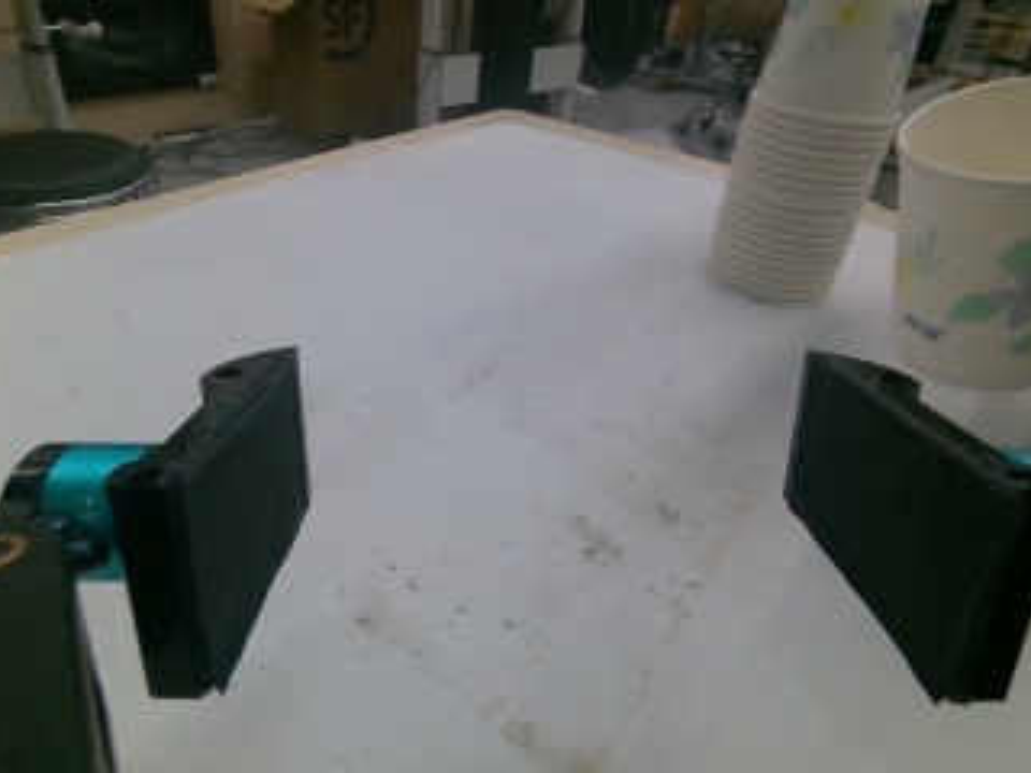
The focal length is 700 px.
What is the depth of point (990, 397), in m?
0.325
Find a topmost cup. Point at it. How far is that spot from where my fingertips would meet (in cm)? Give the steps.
Where the fingertips would meet: at (546, 432), depth ≈ 11.4 cm
Topmost cup: at (839, 59), depth ≈ 31.6 cm
Ahead = object depth − fingertip depth = 31.6 − 11.4 = 20.2 cm
Right of the fingertips ≈ 15.1 cm
Down from the fingertips ≈ -15.7 cm
Total distance = √(ahead² + right² + down²) = √(20.2² + 15.1² + (-15.7)²) = 29.7 cm
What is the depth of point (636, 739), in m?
0.174
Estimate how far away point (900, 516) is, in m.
0.082
